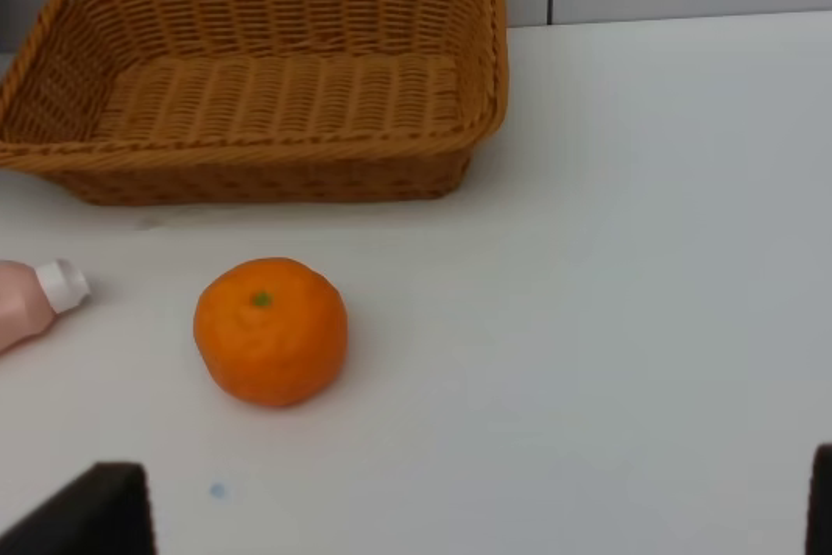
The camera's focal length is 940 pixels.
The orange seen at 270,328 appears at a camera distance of forty-two centimetres.
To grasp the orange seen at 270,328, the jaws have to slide left.
